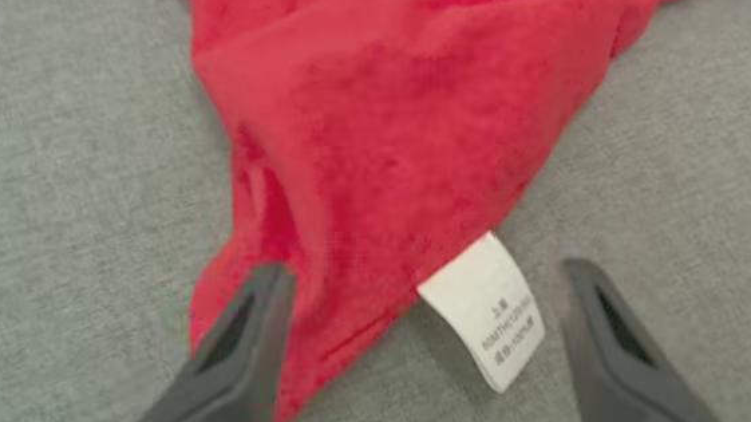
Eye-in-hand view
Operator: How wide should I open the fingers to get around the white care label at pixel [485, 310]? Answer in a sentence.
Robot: The physical width of the white care label at pixel [485, 310] comes out to 1.2 in.
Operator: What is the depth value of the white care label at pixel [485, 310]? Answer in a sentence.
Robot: In camera coordinates, the white care label at pixel [485, 310] has a depth of 6.1 in.
